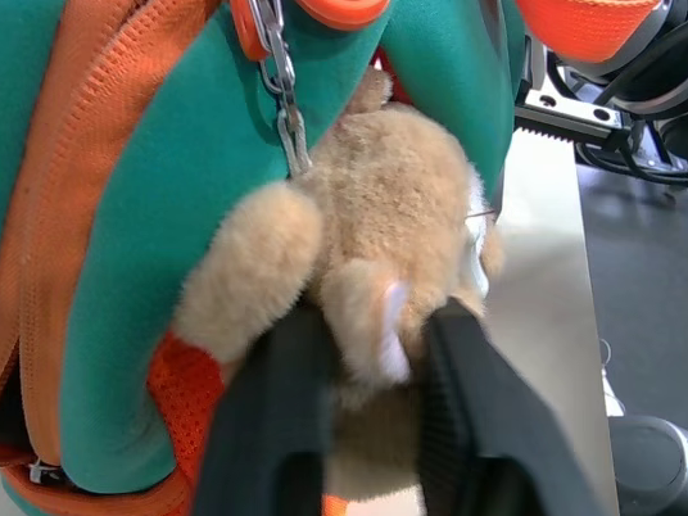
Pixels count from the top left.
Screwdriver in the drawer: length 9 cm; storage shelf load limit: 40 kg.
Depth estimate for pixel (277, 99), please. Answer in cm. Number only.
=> 8.2
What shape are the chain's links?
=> The chain's links are elongated ovals.
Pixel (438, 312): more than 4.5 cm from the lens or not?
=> Yes
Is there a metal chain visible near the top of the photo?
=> Yes, there is.
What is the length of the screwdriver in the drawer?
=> 9 cm
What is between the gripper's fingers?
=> A tan plush toy
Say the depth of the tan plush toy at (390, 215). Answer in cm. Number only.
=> 8.4
